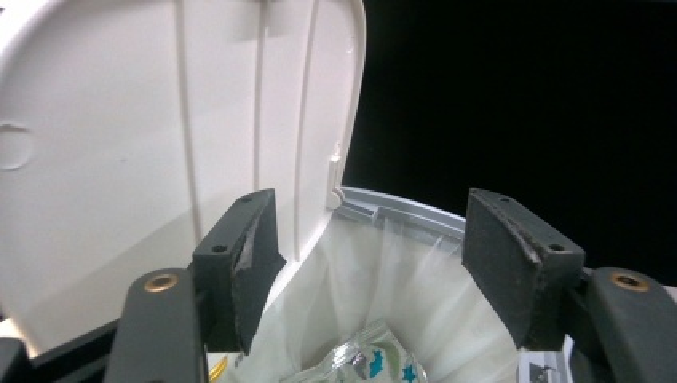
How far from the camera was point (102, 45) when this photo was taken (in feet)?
0.222

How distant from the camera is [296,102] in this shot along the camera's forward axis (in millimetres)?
147

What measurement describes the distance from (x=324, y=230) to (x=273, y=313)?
0.277ft

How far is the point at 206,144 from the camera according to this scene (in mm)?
107

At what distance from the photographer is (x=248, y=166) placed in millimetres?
132

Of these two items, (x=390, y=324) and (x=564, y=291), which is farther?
(x=390, y=324)

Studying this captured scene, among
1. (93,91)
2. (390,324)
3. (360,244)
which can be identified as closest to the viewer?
(93,91)

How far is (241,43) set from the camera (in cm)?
10.4

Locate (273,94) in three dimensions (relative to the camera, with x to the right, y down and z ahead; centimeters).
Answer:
(-2.5, -3.7, 13.1)

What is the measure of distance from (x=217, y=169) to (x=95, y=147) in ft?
0.113

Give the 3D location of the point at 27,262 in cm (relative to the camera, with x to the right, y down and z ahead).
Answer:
(-6.2, 1.4, 6.9)

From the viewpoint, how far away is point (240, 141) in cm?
12.2

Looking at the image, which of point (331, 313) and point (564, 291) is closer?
point (564, 291)

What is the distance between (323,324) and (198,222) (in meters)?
0.222

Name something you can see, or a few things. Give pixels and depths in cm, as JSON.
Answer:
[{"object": "lid", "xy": [160, 134], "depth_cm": 8.9}, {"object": "printed wrapper", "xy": [368, 359], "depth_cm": 28.3}, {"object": "bag liner", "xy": [399, 296], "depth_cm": 25.9}]

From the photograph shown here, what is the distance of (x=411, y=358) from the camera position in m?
0.276

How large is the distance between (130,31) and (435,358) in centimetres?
27.8

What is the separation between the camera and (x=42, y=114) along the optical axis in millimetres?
62
